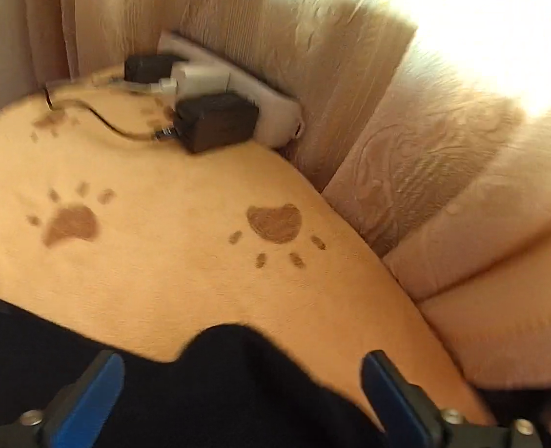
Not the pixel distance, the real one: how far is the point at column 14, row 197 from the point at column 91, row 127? 10.4 cm
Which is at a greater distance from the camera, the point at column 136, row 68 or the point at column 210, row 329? the point at column 136, row 68
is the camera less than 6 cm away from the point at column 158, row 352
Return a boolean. false
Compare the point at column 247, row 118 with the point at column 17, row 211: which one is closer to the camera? the point at column 17, row 211
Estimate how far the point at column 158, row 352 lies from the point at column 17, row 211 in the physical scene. 16.6 cm
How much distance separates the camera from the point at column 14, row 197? 18.0 cm
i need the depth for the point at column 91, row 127 24.7 cm
